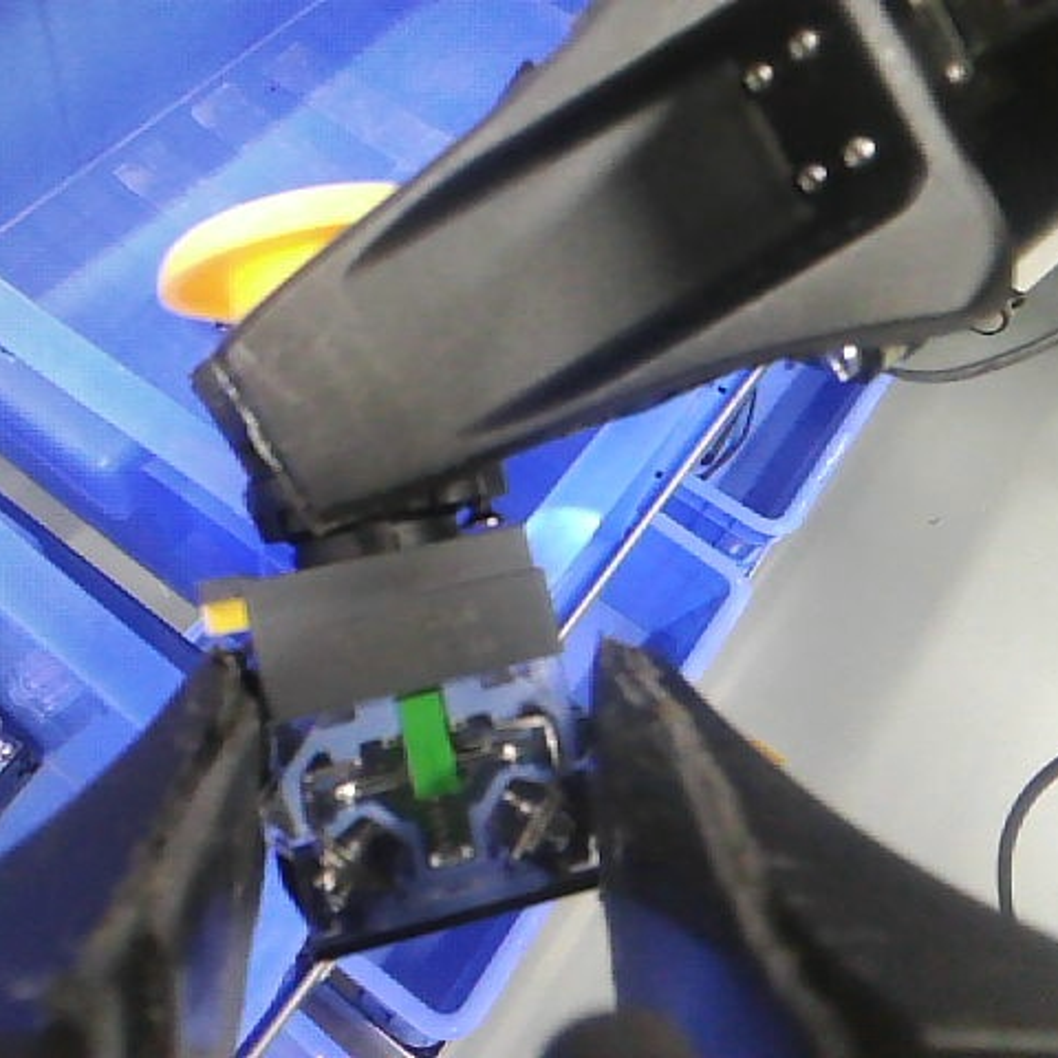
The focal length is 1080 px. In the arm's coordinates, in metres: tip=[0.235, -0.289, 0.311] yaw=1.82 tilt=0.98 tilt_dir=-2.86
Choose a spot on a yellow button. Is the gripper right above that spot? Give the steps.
Yellow button: at (228, 618)
Going straight down, the gripper lands at: (419, 792)
Error right in the picture ≈ -0.020 m
Error up in the picture ≈ 0.014 m
Picture right, in the arm's axes = (cos(yaw), sin(yaw)) = (cos(1.82), sin(1.82)) = (-0.247, 0.969)
Picture up, in the arm's axes = (-sin(yaw), cos(yaw)) = (-0.969, -0.247)
Move = error right · picture right + error up · picture up = -0.020 · (-0.247, 0.969) + 0.014 · (-0.969, -0.247) = (-0.009, -0.023) m
Goal = tip + move = (0.235, -0.289) + (-0.009, -0.023) = (0.226, -0.312) m
Length of the move = √((-0.009)² + (-0.023)²) = 0.025 m
Lined up (within 0.02 m)? 0.025 ≥ 0.02, so no
